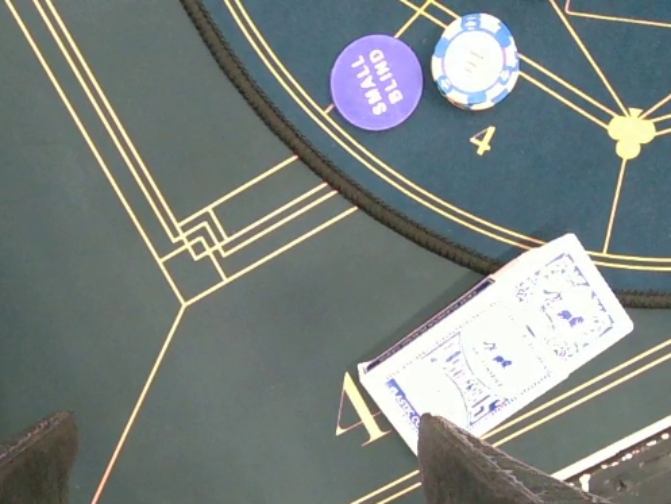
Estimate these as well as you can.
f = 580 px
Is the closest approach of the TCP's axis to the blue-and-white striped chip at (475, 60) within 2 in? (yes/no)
No.

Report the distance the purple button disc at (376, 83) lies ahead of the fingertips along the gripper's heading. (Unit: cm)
~21.3 cm.

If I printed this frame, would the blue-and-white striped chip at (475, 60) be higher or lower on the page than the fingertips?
Higher.

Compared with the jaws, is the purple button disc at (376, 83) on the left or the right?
Right.

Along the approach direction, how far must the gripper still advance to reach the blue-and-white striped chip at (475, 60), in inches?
~8.1 in.

